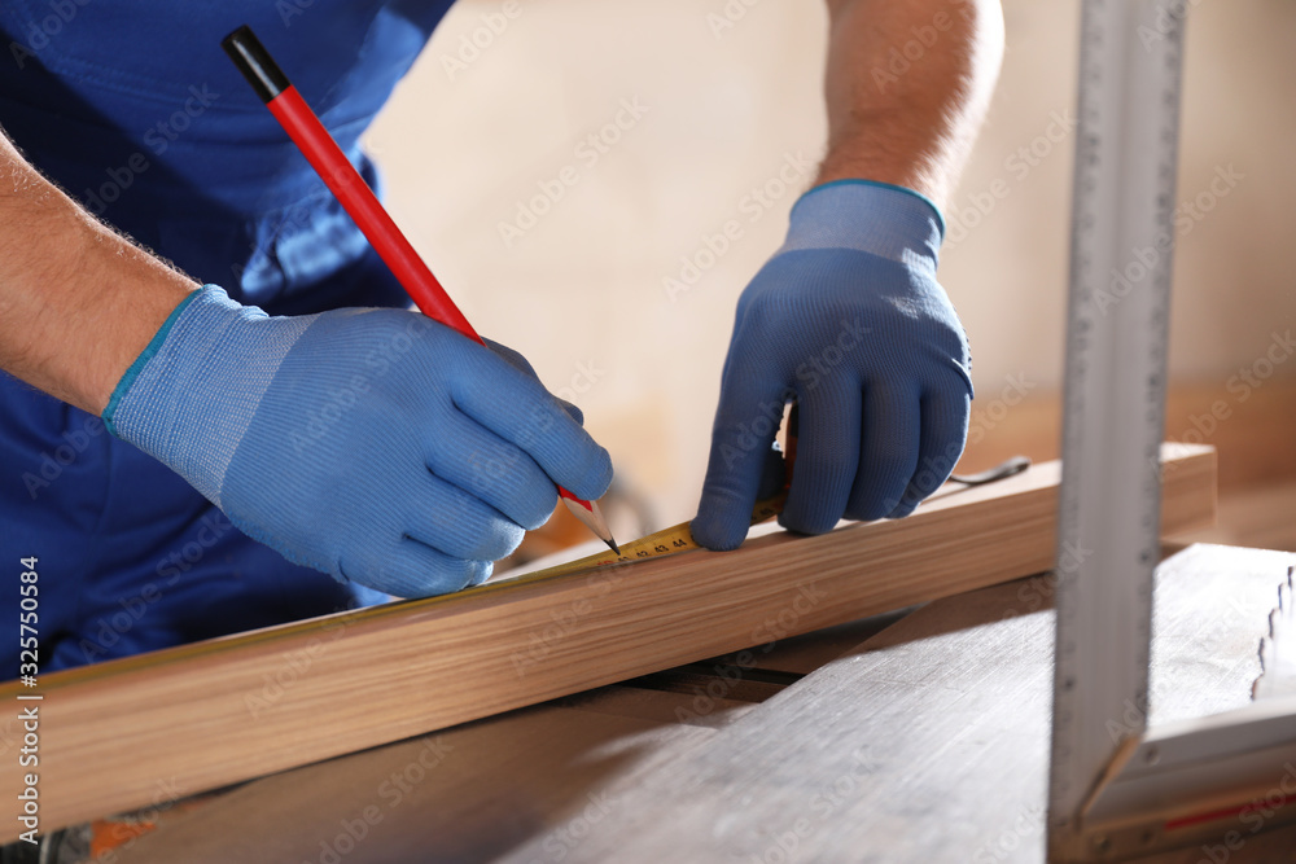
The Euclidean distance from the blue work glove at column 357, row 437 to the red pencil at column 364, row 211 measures 6 cm.
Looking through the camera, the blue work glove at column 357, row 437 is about 33 cm away.
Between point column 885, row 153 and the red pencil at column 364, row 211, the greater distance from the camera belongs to point column 885, row 153.
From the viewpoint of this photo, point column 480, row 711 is 33 cm away.
